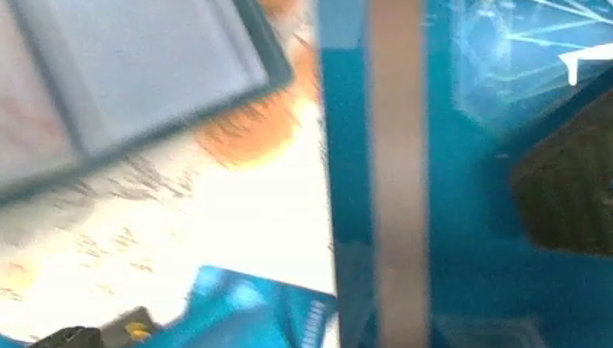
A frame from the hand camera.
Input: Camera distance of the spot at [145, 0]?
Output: 23.9 centimeters
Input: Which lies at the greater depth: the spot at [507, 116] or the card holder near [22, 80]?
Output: the card holder near [22, 80]
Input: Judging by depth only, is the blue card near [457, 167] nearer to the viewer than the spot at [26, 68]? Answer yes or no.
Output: yes
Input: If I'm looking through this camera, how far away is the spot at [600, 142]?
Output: 9.1 centimeters
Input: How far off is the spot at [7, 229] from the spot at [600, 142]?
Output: 20.7 centimeters
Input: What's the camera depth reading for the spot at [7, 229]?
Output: 23.4 centimeters
